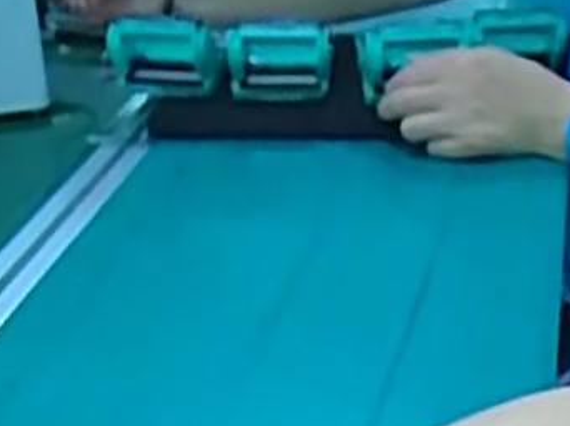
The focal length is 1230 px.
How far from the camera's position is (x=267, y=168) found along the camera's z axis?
3.023ft

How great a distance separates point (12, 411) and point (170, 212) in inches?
9.46

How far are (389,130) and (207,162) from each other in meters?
0.14

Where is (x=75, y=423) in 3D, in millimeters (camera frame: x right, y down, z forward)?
(-118, 119, 691)

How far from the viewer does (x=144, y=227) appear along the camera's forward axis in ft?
2.66

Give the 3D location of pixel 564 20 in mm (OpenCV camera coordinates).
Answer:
(219, -151, 963)

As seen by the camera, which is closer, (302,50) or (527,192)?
(527,192)

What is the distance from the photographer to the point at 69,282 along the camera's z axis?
0.73 metres

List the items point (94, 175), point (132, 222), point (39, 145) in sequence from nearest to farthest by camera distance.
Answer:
point (132, 222) → point (94, 175) → point (39, 145)

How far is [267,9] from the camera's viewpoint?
1313 mm

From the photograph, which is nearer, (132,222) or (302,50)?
(132,222)

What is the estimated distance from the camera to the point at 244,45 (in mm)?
970

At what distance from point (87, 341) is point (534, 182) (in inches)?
13.31

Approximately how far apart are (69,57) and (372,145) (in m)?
0.40

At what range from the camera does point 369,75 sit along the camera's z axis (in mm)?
974

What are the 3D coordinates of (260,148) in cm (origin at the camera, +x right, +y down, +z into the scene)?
(-1.8, -4.9, 93.8)

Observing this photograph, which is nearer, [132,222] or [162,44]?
[132,222]

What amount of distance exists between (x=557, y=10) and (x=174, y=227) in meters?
0.36

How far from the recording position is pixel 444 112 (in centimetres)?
88.7

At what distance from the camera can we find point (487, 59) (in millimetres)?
913

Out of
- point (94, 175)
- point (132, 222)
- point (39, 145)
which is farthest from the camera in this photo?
point (39, 145)

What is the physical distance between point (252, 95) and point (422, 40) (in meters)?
0.14

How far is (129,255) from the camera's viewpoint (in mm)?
784
